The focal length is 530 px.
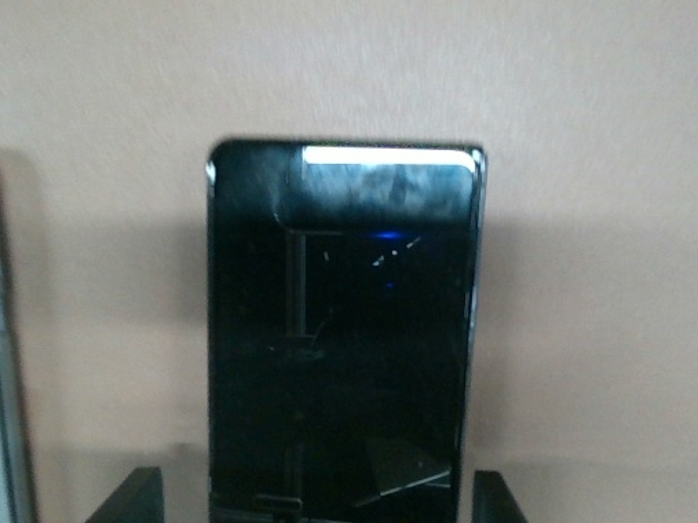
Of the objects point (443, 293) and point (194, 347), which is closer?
point (443, 293)

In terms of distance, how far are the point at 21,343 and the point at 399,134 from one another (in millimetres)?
134

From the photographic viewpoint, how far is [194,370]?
0.16m

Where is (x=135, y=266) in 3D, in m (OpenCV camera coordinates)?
(-0.064, 0.002, 0.161)

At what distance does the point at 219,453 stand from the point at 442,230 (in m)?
0.09

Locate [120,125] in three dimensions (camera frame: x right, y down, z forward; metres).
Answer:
(-0.066, -0.039, 0.156)

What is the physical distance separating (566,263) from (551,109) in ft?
0.14

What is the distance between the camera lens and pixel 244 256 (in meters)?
0.14

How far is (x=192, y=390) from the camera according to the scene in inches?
6.45

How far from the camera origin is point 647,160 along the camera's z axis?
143mm

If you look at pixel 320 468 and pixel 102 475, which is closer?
pixel 320 468

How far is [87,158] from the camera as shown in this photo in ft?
0.52

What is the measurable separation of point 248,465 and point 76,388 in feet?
0.21

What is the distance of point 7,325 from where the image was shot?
16.8 centimetres

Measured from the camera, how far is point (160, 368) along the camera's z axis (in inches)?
6.45

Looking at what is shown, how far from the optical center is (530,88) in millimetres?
144

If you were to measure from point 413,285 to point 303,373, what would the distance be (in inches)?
1.46

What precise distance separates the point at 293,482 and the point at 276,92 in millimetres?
108

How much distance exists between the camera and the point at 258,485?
0.14 metres

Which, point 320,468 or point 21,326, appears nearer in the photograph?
point 320,468

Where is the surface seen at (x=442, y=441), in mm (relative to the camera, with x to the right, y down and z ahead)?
(25, 48, 138)
